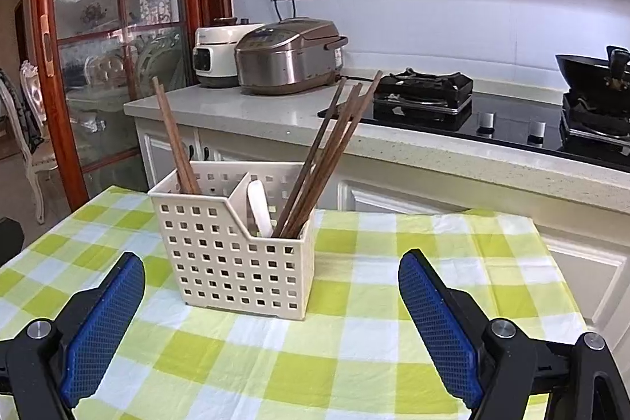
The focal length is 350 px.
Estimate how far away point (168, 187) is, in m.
0.35
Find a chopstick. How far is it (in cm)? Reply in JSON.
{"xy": [185, 173], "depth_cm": 37.3}
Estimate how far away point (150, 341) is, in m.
0.33
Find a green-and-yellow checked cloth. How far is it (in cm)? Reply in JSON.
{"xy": [217, 419], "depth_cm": 23.7}
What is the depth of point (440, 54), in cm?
99.1
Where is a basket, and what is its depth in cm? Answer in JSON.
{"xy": [224, 266], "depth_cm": 33.6}
